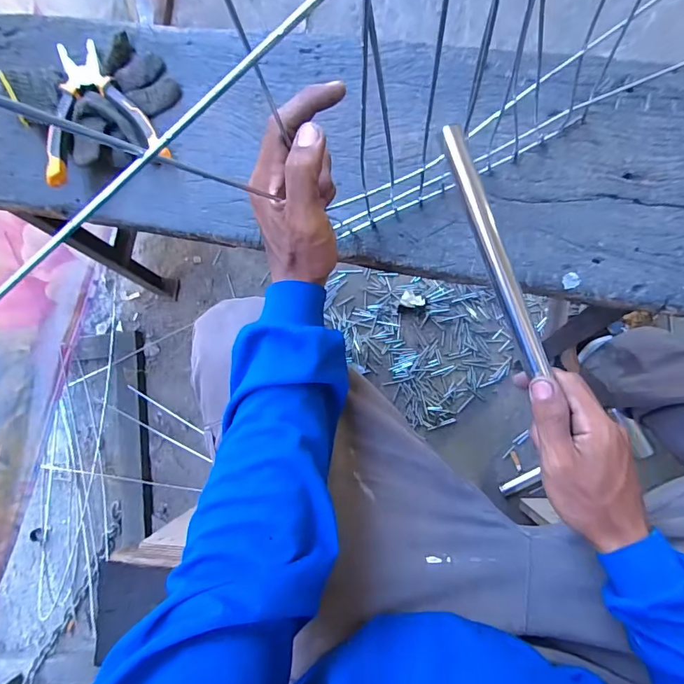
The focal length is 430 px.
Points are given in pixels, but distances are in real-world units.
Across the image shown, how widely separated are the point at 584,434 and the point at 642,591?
0.106 meters

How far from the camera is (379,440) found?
39.4 centimetres

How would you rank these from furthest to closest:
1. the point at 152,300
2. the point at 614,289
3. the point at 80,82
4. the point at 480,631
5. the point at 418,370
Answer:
1. the point at 152,300
2. the point at 418,370
3. the point at 80,82
4. the point at 614,289
5. the point at 480,631

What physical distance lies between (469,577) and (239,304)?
318 millimetres

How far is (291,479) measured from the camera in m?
0.295

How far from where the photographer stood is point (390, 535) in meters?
0.381

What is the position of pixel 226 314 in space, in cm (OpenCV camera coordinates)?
(-10.3, -2.4, 38.2)

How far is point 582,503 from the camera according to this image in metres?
0.305

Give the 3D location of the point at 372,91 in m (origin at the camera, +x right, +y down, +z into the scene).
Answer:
(0.034, -0.275, 0.470)

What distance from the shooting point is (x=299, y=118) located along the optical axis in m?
0.280

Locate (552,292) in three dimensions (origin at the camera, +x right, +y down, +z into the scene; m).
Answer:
(0.212, -0.049, 0.426)

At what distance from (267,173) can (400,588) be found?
14.06 inches

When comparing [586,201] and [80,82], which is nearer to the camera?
[586,201]

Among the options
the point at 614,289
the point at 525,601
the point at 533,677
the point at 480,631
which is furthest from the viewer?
the point at 614,289

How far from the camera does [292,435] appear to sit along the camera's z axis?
30.0cm

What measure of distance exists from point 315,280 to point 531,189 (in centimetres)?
26.1

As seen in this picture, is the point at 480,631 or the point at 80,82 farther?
the point at 80,82

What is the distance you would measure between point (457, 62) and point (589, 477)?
42.9 centimetres

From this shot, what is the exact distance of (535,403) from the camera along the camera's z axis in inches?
13.00

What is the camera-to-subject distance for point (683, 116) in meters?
0.413

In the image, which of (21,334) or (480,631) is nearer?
(480,631)

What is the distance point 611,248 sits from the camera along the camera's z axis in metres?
0.414

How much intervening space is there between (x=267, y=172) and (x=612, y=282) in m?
0.340
